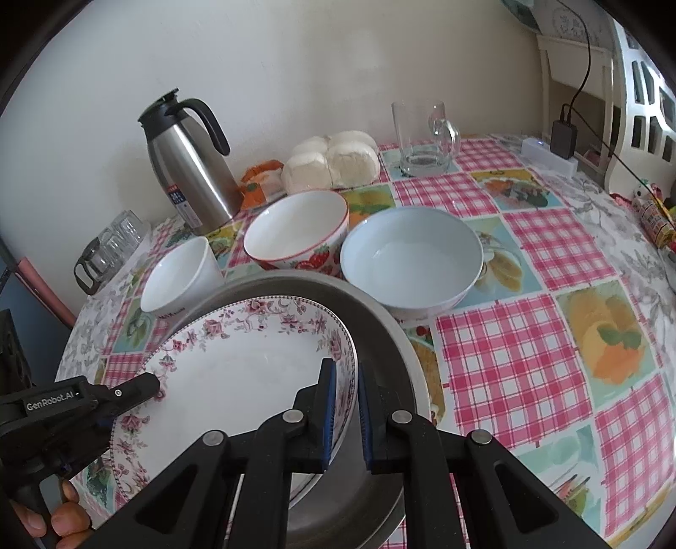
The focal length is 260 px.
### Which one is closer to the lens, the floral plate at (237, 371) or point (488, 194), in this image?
floral plate at (237, 371)

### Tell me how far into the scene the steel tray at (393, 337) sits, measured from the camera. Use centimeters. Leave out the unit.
15.2

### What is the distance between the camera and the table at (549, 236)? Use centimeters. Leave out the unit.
22.9

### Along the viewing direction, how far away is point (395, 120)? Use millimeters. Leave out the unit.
315

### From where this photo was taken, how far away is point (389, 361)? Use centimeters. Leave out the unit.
14.9

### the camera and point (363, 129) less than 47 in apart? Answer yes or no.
Yes.

